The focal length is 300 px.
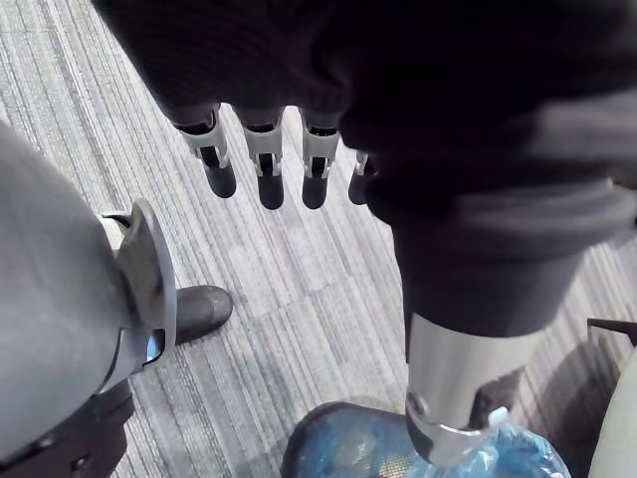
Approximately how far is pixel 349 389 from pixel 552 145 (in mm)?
458

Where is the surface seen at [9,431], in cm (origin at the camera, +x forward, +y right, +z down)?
(8.9, -9.6, 5.6)

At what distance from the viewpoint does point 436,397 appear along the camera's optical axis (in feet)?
0.295

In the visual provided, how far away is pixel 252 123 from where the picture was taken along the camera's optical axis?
9.6 centimetres

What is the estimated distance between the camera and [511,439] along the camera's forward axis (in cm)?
24.7

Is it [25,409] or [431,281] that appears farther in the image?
[25,409]

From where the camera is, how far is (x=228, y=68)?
0.062m

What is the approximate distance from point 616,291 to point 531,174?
1170 mm

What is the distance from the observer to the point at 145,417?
1.109ft

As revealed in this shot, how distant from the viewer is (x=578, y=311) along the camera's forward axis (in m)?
0.758

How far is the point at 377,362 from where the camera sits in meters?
0.472

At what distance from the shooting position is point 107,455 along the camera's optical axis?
0.132 metres

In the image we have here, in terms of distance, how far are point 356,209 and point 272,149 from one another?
394 millimetres

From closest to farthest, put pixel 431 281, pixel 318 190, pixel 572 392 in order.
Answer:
1. pixel 431 281
2. pixel 318 190
3. pixel 572 392

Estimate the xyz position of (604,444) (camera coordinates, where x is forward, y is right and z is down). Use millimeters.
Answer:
(530, 504, 355)

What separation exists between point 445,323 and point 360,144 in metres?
0.046

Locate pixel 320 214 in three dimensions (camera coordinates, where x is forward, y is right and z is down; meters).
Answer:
(0.488, -0.008, -0.054)

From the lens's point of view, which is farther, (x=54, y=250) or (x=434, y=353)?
(x=54, y=250)

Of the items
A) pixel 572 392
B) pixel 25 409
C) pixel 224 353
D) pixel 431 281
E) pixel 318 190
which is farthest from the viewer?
pixel 572 392

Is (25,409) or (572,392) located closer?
(25,409)

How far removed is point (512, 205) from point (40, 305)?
13.3 centimetres

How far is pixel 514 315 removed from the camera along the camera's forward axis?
0.215ft
